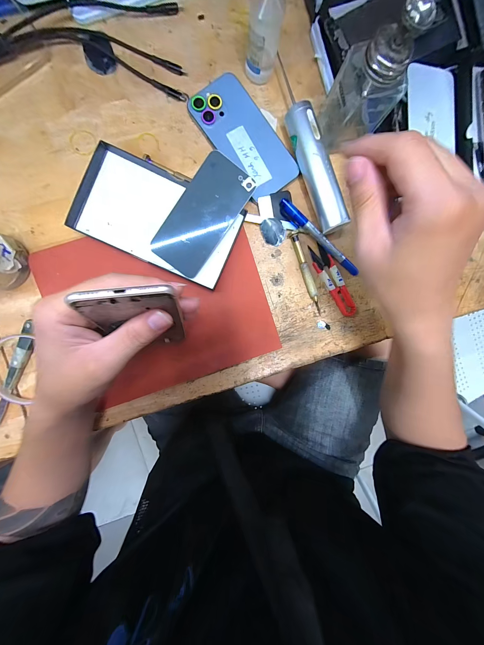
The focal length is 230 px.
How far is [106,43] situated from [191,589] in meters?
0.551

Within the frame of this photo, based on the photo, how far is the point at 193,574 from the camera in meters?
0.193

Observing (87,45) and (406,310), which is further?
(87,45)

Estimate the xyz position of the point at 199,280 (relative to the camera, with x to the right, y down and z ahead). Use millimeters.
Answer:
(-50, -50, 279)

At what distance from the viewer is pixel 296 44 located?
0.961 ft

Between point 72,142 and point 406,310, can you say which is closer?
point 406,310

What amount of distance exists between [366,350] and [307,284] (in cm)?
16.6

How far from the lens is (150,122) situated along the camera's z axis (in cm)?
27.9

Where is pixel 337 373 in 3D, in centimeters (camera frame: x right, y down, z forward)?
(16.4, 8.8, 40.1)

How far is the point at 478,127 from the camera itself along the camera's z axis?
0.288 metres

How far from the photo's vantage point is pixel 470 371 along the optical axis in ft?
2.219

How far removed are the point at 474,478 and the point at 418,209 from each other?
29.3cm

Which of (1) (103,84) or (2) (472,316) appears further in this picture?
(2) (472,316)

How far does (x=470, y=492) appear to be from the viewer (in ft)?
0.785

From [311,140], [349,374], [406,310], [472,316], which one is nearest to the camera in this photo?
[406,310]

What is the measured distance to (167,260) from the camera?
0.276 meters

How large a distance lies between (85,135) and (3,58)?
101 mm

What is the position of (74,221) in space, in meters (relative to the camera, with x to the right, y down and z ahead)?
(-0.187, -0.113, 0.263)

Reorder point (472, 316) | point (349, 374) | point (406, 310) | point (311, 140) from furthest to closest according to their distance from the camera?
point (472, 316)
point (349, 374)
point (311, 140)
point (406, 310)

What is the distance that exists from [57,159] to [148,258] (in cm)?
15.7

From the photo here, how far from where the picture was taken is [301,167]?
0.284 meters

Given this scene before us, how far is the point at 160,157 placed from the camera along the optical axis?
281mm

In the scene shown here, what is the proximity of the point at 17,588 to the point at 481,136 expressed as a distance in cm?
67.5
